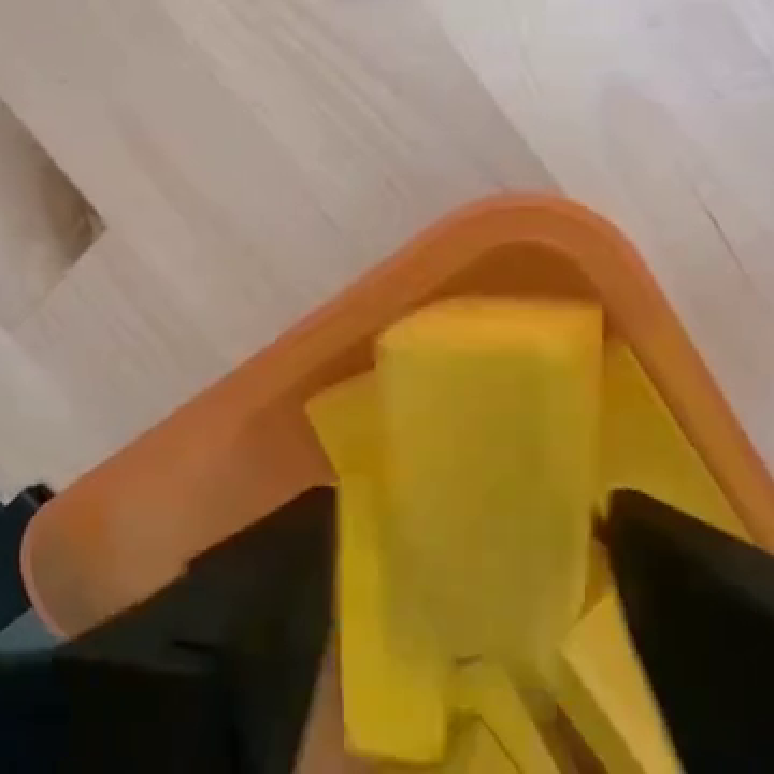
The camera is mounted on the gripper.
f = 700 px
How much farther forward along the approach axis is the orange tray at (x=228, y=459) than the fingertips (millimetres)? Just the number.
74
Horizontally speaking, is the orange tray right of the tool tip?
no
